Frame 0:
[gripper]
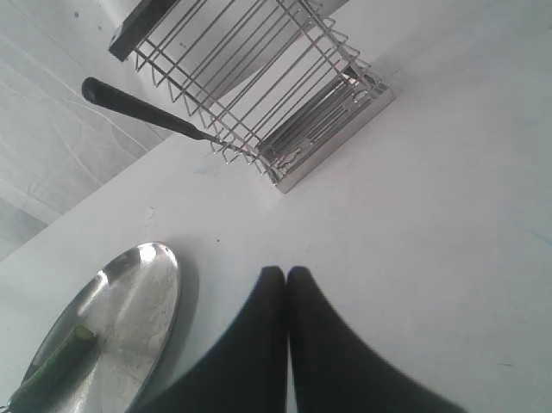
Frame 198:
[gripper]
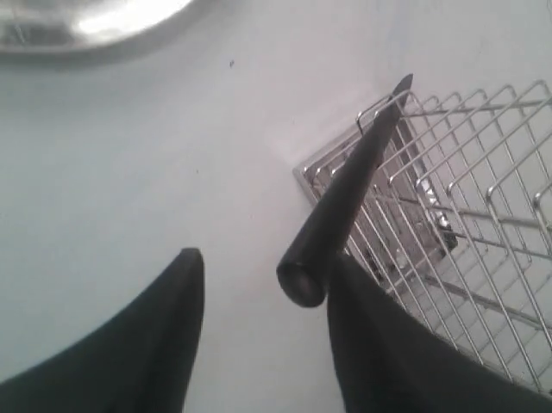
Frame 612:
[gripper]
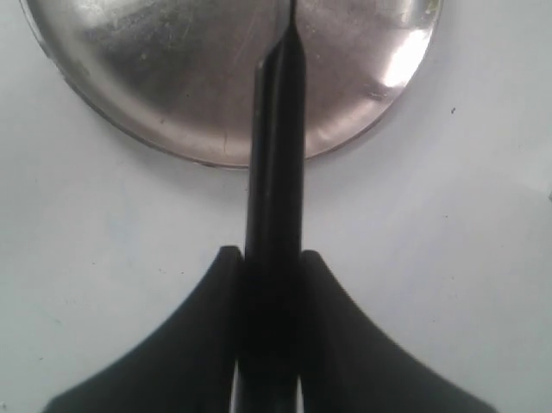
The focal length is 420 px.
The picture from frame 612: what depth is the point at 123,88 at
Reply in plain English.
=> I'd estimate 25.7 centimetres.
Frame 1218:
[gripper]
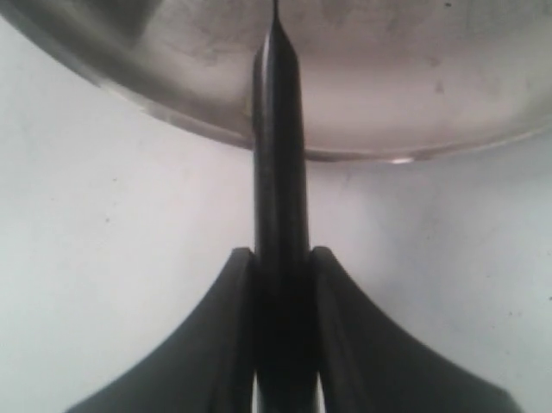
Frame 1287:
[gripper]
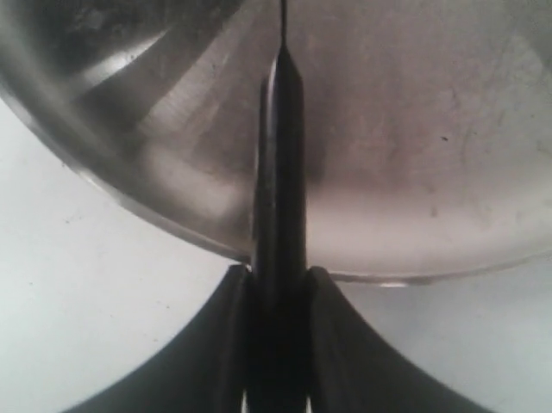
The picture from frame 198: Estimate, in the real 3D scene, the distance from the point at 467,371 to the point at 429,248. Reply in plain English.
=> Somewhere around 31.1 centimetres.
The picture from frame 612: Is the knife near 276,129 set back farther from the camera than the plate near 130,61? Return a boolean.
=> False
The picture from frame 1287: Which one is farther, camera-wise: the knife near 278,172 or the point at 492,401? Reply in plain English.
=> Looks like the point at 492,401.
